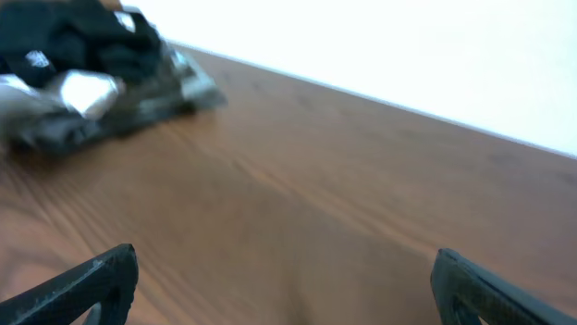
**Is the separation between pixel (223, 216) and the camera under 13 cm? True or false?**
False

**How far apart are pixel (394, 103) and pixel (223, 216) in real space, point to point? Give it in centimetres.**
42.9 cm

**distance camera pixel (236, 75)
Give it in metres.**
0.655 m

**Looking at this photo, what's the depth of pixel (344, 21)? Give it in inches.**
22.7 in

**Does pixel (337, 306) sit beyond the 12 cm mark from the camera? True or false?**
True

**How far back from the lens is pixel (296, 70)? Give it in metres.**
0.680 m

